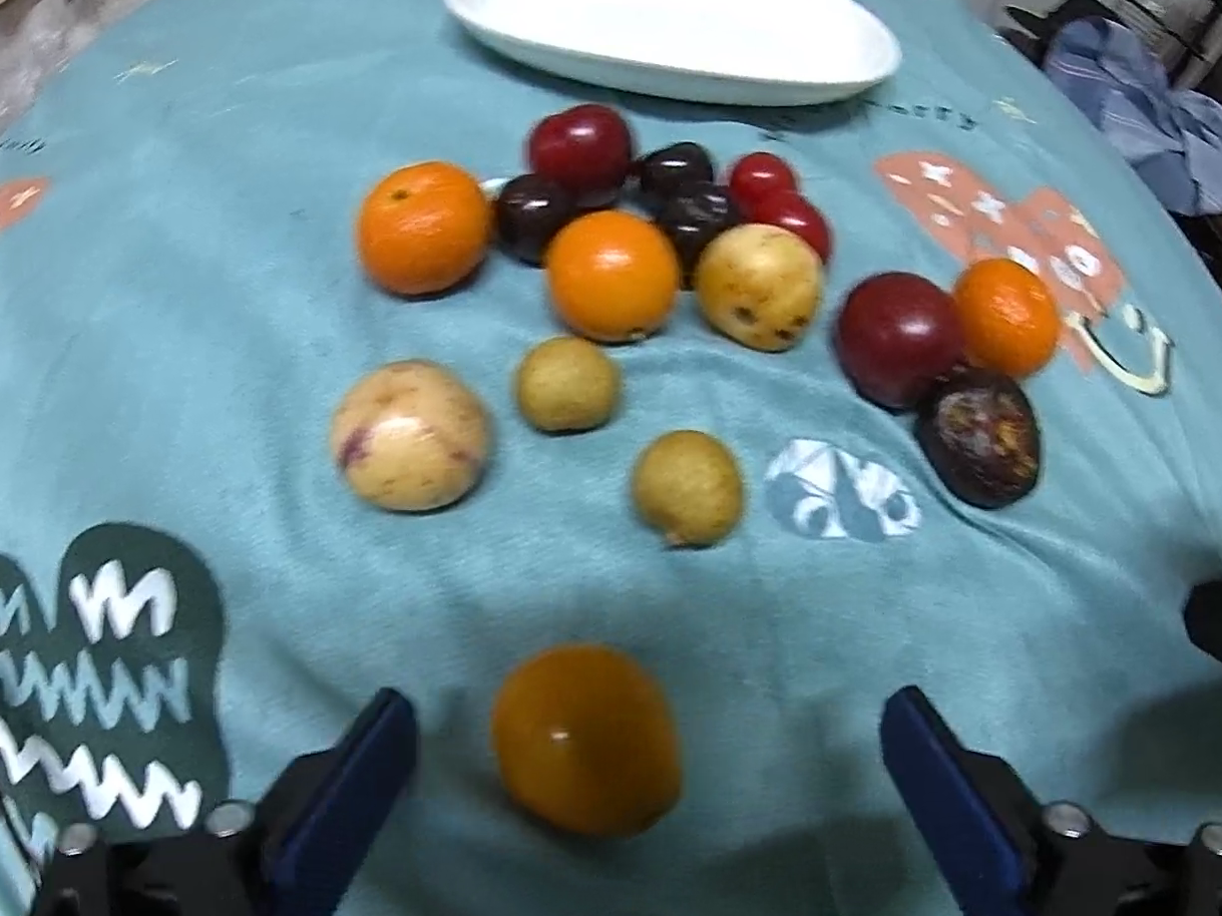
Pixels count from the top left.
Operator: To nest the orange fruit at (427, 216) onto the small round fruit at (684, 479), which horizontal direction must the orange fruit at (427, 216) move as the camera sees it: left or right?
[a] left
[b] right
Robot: b
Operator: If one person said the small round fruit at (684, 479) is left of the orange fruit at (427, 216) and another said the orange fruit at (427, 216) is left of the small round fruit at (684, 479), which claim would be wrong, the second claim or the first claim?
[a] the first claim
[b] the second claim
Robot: a
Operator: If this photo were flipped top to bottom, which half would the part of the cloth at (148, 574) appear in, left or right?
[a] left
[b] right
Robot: a
